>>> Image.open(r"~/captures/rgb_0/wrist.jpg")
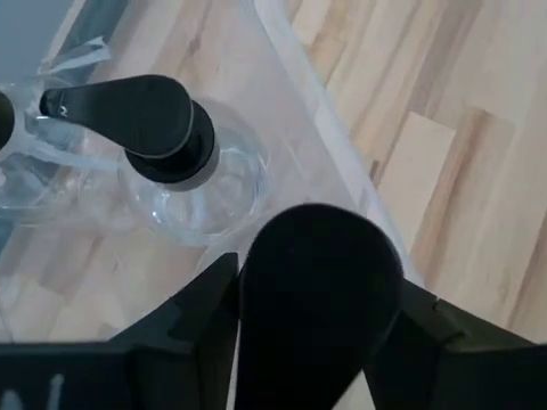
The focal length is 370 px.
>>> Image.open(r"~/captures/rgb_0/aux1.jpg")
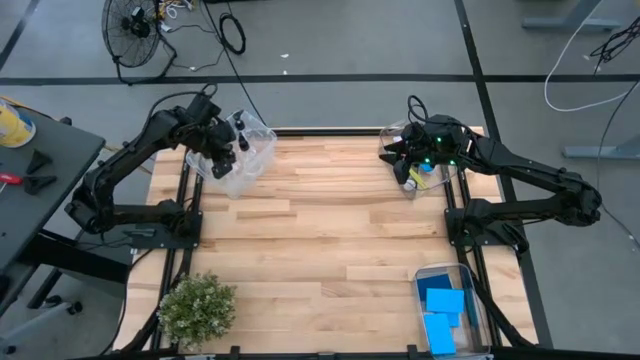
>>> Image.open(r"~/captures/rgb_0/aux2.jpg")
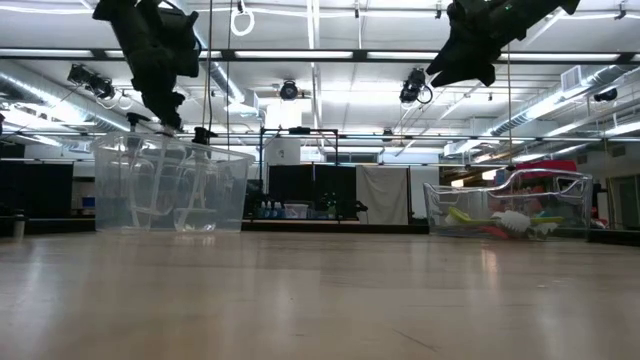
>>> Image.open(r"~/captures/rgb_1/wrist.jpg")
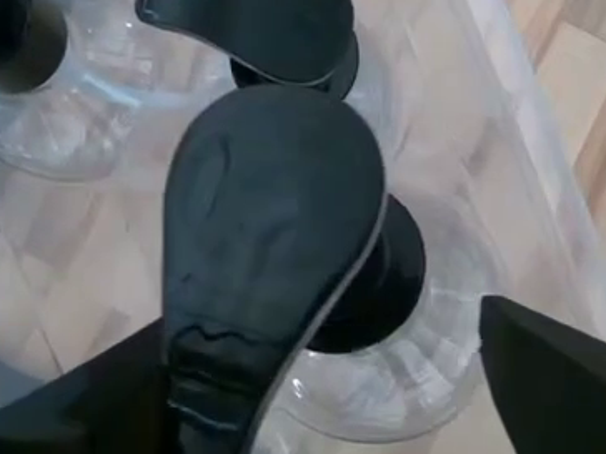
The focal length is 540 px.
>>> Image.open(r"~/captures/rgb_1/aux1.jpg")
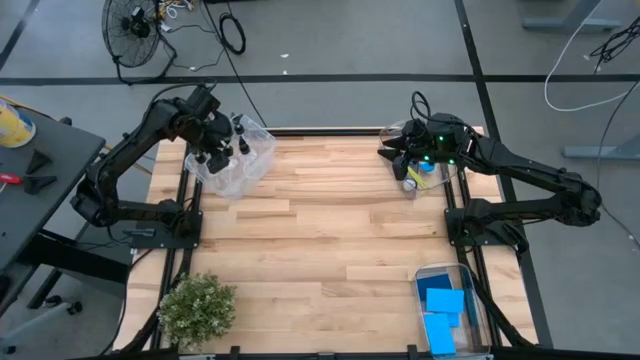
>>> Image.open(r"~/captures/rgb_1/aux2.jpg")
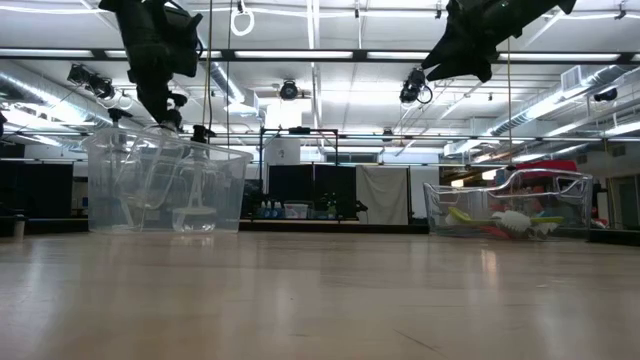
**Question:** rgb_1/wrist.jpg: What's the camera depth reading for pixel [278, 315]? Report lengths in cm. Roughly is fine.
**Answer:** 7 centimeters.

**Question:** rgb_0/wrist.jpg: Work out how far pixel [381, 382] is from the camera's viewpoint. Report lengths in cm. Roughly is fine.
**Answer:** 8 centimeters.

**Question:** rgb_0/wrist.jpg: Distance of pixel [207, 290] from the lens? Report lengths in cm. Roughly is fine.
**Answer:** 8 centimeters.

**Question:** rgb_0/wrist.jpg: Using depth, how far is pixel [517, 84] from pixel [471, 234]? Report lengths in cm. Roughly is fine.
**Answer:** 13 centimeters.

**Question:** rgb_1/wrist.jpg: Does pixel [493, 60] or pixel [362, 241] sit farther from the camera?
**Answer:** Pixel [493, 60].

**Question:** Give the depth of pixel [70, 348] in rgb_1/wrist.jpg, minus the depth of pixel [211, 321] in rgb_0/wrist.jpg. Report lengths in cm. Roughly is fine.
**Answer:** 23 centimeters.

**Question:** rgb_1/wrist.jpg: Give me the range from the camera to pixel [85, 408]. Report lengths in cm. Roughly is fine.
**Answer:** 6 centimeters.

